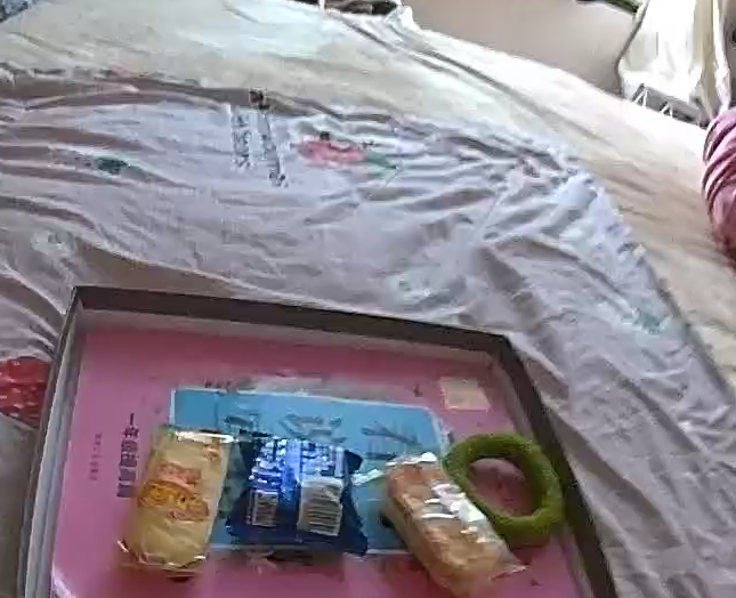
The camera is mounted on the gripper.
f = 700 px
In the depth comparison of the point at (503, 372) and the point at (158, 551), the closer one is the point at (158, 551).
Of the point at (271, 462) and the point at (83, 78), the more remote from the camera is the point at (83, 78).
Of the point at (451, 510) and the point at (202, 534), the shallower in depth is the point at (202, 534).
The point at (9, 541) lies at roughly 30.5cm from the camera.
